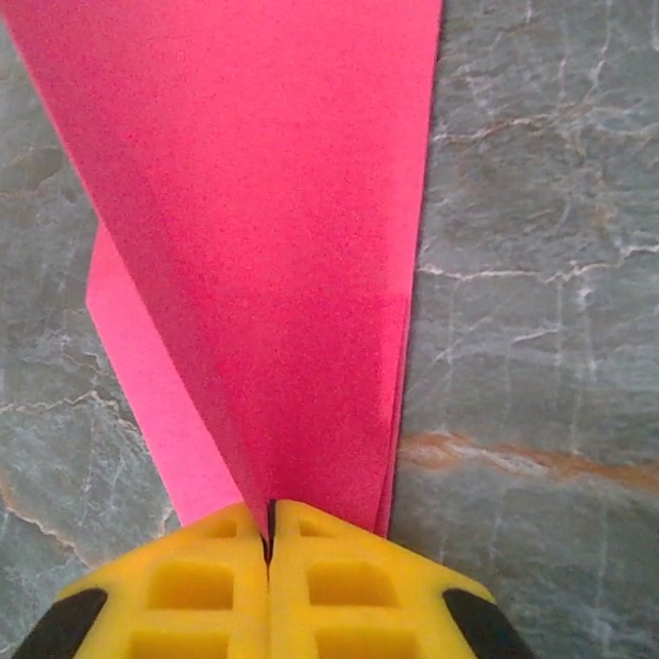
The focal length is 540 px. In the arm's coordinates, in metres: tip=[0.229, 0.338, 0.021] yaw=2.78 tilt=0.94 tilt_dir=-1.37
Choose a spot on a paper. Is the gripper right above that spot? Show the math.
Paper: at (268, 247)
Where the gripper would land: (297, 528)
Offset right in the picture: about -0.002 m
Offset up in the picture: about 0.054 m
Picture right, in the arm's axes = (cos(yaw), sin(yaw)) = (cos(2.78), sin(2.78)) = (-0.935, 0.354)
Picture up, in the arm's axes = (-sin(yaw), cos(yaw)) = (-0.354, -0.935)
Move = offset right * picture right + offset up * picture up = -0.002 * (-0.935, 0.354) + 0.054 * (-0.354, -0.935) = (-0.017, -0.051) m
Goal = tip + move = (0.229, 0.338) + (-0.017, -0.051) = (0.212, 0.287) m
Distance to move = sqrt((-0.017)^2 + (-0.051)^2) = 0.054 m
Lined up (within 0.02 m)? 0.054 >= 0.02, so no
